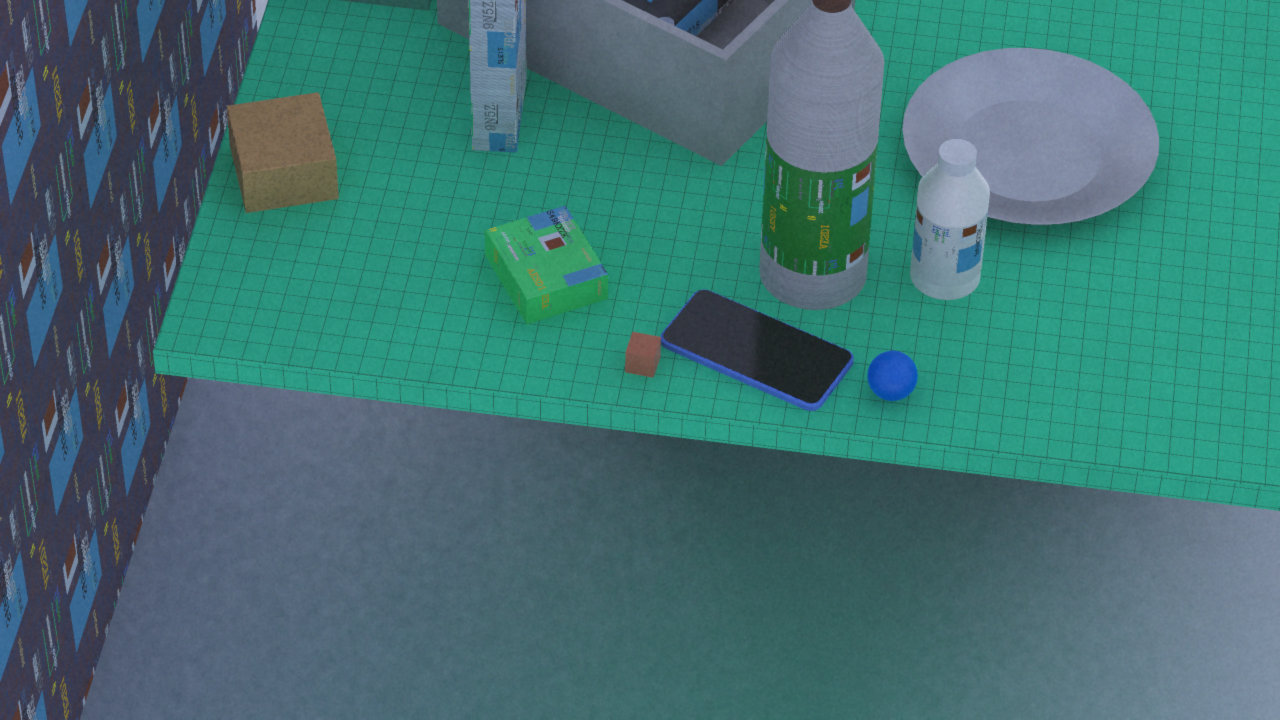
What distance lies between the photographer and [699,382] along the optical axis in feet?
10.00

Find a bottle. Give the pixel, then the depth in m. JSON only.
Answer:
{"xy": [950, 224], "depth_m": 3.053}

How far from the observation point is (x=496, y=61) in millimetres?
3150

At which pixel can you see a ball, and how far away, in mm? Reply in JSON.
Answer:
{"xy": [892, 375], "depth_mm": 3010}

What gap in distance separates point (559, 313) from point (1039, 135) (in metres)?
0.46

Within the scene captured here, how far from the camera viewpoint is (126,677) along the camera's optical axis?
3.85m

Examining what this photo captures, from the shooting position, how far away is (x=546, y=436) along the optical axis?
160.80 inches

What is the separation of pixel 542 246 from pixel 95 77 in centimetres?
64.7

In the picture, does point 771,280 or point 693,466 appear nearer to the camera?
point 771,280

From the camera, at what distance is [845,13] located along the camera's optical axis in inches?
114.76

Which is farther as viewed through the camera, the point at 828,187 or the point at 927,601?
the point at 927,601

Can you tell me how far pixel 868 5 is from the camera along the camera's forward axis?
335.9 centimetres

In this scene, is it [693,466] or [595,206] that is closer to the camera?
[595,206]

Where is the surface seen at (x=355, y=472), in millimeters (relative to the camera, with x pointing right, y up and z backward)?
(-300, -119, -4045)

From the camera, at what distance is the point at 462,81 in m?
3.29

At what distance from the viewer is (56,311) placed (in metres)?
3.52

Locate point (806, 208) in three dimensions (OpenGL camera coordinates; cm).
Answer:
(13.1, 11.9, -302.3)

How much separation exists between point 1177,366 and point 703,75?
0.46m

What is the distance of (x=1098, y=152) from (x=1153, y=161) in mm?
54
